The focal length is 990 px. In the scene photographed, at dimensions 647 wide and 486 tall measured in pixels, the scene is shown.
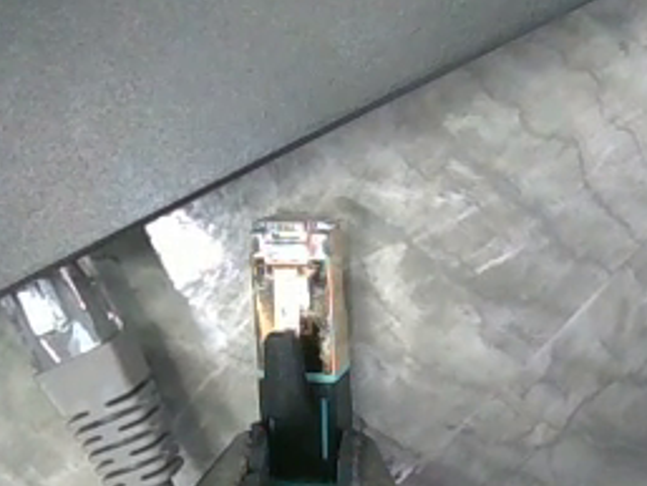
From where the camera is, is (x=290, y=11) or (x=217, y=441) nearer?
(x=290, y=11)

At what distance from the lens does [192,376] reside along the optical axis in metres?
0.152

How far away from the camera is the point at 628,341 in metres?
0.141

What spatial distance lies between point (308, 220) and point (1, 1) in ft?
0.158

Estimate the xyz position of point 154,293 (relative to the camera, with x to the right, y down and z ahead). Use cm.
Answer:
(-2.6, 0.8, 15.1)

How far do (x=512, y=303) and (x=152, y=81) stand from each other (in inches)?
2.34

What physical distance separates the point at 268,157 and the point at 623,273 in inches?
2.13

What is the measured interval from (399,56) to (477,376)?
5.2 centimetres

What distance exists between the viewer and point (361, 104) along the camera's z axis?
4.64 inches

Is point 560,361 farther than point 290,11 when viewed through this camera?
Yes

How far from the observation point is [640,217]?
0.451 ft

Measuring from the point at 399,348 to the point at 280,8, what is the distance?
0.054 m

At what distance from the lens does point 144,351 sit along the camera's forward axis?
15.3cm

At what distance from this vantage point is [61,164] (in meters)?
0.124

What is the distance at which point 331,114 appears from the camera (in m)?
0.118

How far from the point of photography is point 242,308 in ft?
0.490

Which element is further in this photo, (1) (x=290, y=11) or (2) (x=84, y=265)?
(2) (x=84, y=265)

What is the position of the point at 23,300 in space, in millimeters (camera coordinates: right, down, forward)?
(-41, 8, 137)

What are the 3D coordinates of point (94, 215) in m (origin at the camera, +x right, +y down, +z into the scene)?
(-0.029, -0.003, 0.125)

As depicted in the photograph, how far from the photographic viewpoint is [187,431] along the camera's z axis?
15.4 centimetres
